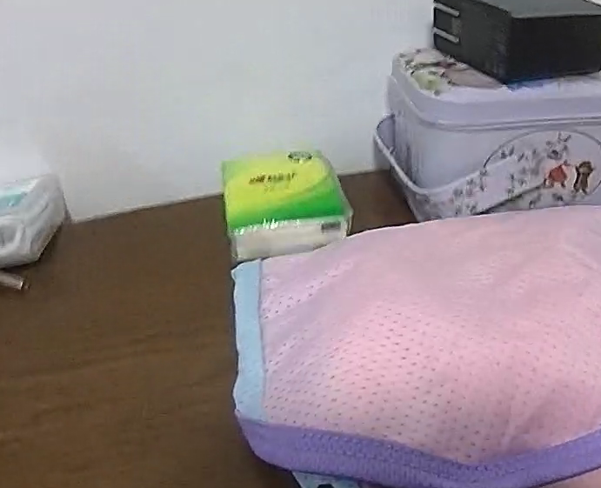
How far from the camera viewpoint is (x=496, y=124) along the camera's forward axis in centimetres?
25.1

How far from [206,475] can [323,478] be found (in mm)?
55

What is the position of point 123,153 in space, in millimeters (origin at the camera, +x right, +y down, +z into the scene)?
(-89, -47, 319)

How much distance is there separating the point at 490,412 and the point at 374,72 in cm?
20.6

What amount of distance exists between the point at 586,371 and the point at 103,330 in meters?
0.180

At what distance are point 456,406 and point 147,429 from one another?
107 millimetres

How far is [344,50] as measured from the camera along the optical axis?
11.88 inches

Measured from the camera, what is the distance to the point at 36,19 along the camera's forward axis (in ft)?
0.911

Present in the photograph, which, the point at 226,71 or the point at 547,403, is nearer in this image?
the point at 547,403

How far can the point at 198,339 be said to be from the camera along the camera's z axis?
0.236m

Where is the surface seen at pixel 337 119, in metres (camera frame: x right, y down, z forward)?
(0.018, -0.062, 0.319)

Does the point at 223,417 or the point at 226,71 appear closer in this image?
the point at 223,417

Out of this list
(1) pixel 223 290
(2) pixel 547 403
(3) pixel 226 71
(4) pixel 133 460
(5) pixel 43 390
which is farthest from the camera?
(3) pixel 226 71

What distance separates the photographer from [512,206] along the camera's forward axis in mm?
265

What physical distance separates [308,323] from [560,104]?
0.150 m

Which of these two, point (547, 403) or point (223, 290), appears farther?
point (223, 290)

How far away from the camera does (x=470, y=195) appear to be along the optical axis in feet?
0.851

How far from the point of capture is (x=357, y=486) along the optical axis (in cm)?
13.7

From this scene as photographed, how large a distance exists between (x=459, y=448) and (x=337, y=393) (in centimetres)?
3.1

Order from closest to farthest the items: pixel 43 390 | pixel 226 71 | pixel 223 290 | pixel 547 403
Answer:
pixel 547 403
pixel 43 390
pixel 223 290
pixel 226 71

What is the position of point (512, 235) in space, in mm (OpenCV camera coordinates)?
(65, -4, 194)

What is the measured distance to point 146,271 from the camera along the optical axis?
277 mm

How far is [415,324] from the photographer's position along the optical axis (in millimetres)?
160
